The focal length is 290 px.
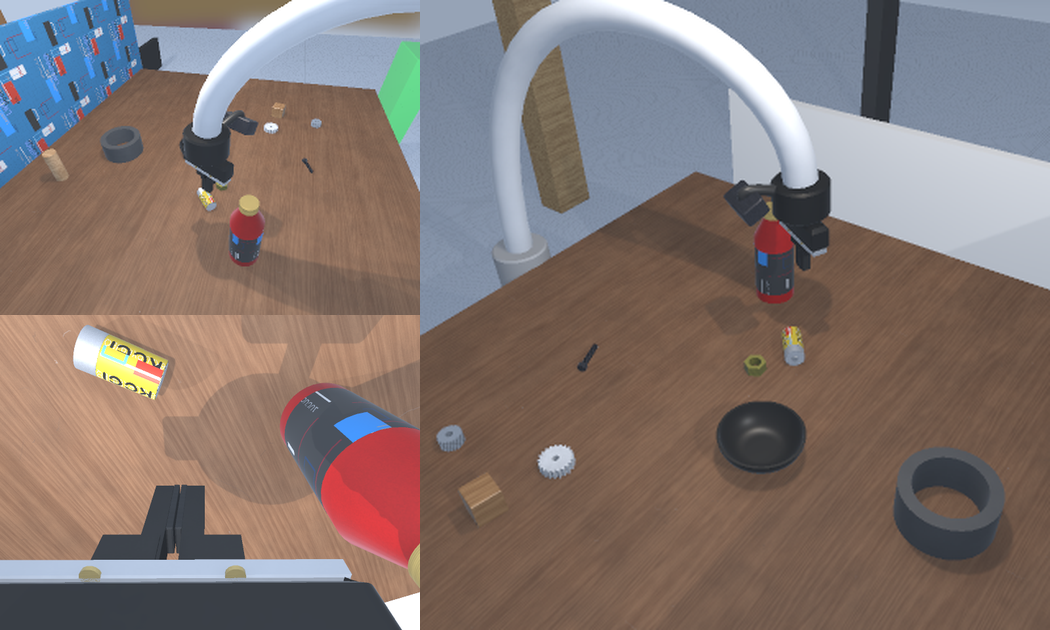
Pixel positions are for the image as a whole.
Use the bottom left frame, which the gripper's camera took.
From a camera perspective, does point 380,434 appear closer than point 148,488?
Yes

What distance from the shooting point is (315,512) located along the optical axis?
0.251 m

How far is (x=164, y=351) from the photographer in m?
0.186

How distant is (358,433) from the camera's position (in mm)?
127

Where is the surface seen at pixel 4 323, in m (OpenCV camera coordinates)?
(-0.126, -0.091, 0.177)

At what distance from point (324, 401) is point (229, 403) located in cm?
6.4

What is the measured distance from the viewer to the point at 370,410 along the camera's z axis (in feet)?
0.463

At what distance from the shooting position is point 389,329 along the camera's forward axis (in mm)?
182

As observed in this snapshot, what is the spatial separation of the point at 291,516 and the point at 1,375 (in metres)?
0.242

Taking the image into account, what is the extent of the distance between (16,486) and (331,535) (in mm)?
273

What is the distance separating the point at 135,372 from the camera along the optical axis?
0.167m

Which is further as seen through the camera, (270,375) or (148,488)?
(148,488)

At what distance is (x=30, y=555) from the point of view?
0.889 feet

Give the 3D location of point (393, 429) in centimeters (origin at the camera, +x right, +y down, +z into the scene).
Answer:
(7.6, -1.8, 12.0)

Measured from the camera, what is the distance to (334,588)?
6.1 cm

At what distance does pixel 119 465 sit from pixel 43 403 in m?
0.067

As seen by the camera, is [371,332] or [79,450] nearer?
[371,332]
